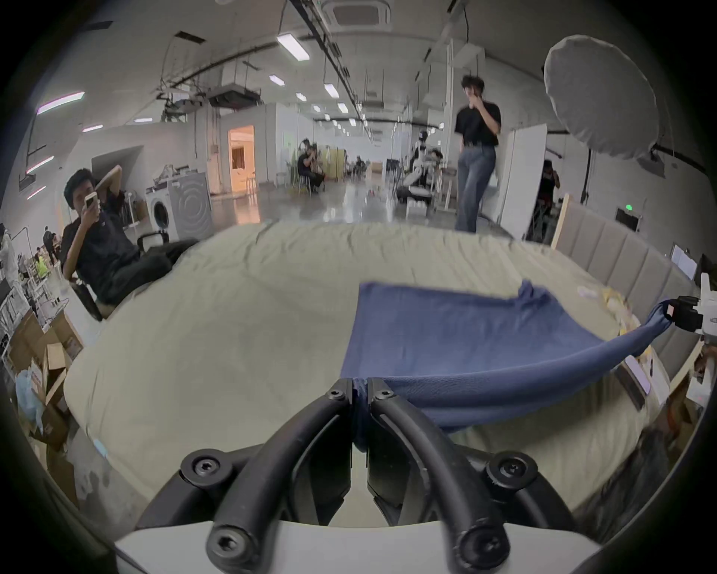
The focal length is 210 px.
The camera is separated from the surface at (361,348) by 0.35 metres.
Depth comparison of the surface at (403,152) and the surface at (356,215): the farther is the surface at (403,152).
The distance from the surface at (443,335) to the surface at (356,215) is 3.11 metres.
